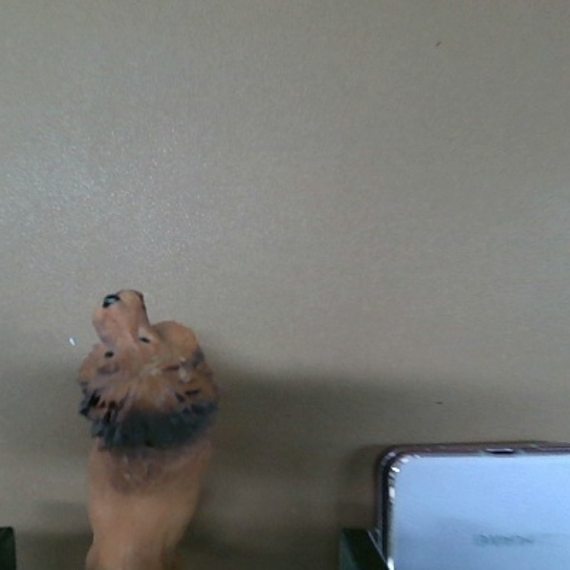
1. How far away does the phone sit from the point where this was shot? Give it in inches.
7.4 inches.
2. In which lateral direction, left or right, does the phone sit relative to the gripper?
Right.
